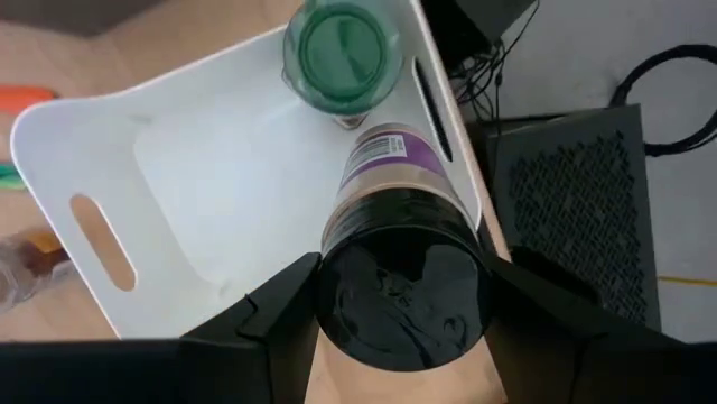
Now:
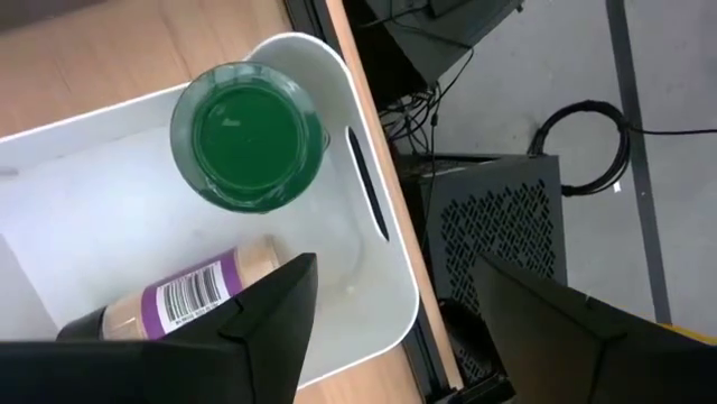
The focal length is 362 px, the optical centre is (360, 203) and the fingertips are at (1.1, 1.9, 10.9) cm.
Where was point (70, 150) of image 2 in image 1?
[186, 100]
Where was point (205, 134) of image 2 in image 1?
[310, 52]
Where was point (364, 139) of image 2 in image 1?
[429, 66]
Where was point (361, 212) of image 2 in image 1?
[429, 140]
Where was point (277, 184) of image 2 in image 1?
[366, 88]
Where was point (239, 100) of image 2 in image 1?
[333, 21]
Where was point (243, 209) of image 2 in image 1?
[340, 111]
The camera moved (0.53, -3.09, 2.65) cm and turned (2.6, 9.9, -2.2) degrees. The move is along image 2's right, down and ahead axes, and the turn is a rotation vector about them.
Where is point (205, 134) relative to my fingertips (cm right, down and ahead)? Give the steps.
In image 1: (310, 52)
Lens distortion: small
Corrected for the turn = (310, 52) rotated by (-2.6, -9.9, 2.2) degrees = (251, 63)
Disparity in y = 63 - 134 = -71 px
Pixels from centre = 63 - 203 = -140 px
Depth = (focal length · move down - pixels from centre · move ahead) / disparity = (362 · (-3.09) - (-140) · 2.65) / (-71) = (-1118.58 - (-371)) / (-71) = -747.58 / (-71) = 10.5 cm
Right of the camera = (x - centre x) · depth / focal length = (205 - 360) · 10.5 / 362 = -4.5 cm
Down from the camera = (y - centre y) · depth / focal length = (134 - 203) · 10.5 / 362 = -2.0 cm
Offset = (right, down, depth) - fingertips = (-4.5, -2.0, 10.5) - (1.1, 1.9, 10.9) = (-5.6, -3.9, -0.4) cm
Is that point where the fingertips would close? no
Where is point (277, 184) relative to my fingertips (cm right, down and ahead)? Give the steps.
In image 1: (366, 88)
Lens distortion: small
Corrected for the turn = (366, 88) rotated by (-2.6, -9.9, 2.2) degrees = (307, 104)
Disparity in y = 104 - 184 = -80 px
Pixels from centre = 104 - 203 = -99 px
Depth = (focal length · move down - pixels from centre · move ahead) / disparity = (362 · (-3.09) - (-99) · 2.65) / (-80) = (-1118.58 - (-262.35)) / (-80) = -856.23 / (-80) = 10.7 cm
Right of the camera = (x - centre x) · depth / focal length = (277 - 360) · 10.7 / 362 = -2.5 cm
Down from the camera = (y - centre y) · depth / focal length = (184 - 203) · 10.7 / 362 = -0.6 cm
Offset = (right, down, depth) - fingertips = (-2.5, -0.6, 10.7) - (1.1, 1.9, 10.9) = (-3.6, -2.5, -0.2) cm
Is that point where the fingertips would close? no
